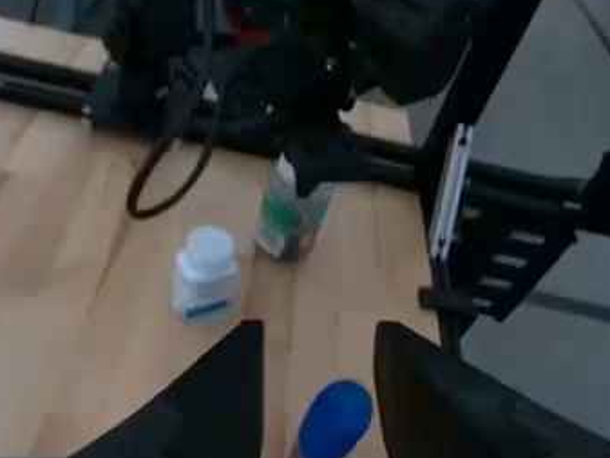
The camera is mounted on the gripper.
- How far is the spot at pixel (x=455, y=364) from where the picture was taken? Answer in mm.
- approx. 86 millimetres
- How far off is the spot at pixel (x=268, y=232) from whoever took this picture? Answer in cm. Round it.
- approx. 60 centimetres
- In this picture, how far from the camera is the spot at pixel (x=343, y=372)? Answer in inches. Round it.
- approx. 21 inches
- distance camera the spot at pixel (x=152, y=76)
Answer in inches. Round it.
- approx. 27 inches
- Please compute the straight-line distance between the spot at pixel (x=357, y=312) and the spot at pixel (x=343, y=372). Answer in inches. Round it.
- approx. 3 inches
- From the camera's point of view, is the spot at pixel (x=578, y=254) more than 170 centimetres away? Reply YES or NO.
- YES
